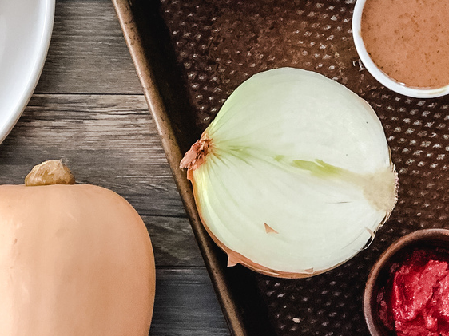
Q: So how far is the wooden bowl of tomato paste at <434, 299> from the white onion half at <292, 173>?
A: 3.7 inches
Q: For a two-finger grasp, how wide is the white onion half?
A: 3.4 inches
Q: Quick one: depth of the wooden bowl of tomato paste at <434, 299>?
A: 13.7 inches
